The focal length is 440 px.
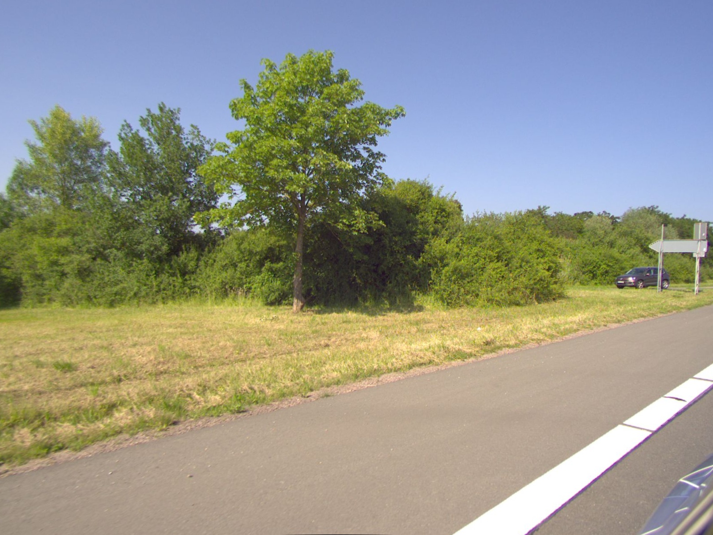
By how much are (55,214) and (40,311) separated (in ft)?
32.0

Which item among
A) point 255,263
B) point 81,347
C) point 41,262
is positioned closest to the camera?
point 81,347

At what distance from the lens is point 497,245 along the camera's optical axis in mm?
18468

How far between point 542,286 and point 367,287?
7145mm

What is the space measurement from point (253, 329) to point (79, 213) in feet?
66.8

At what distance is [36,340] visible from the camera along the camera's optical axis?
10.6m

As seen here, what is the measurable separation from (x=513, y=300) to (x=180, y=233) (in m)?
16.2

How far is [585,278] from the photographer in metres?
42.0

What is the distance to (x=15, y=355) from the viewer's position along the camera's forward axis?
8.22 meters

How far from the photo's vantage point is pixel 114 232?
21.0 metres

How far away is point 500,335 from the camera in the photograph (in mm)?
10365

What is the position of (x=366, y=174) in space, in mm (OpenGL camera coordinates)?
(359, 3049, -15172)

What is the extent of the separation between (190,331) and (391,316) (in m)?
6.45

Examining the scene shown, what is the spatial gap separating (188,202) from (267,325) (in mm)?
14173

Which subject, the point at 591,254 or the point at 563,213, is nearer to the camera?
the point at 591,254

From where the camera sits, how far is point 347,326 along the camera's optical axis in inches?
471

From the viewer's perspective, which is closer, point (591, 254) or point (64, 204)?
point (64, 204)

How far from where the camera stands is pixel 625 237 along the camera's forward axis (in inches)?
1976

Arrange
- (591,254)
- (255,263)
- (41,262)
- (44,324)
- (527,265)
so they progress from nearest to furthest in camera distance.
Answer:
(44,324)
(527,265)
(255,263)
(41,262)
(591,254)

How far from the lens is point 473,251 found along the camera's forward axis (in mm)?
18082

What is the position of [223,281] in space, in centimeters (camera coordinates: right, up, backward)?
(-629, -65, -2071)

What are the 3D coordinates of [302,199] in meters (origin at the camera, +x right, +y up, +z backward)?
(-2.34, 2.87, -19.20)

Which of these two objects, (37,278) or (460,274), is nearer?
(460,274)
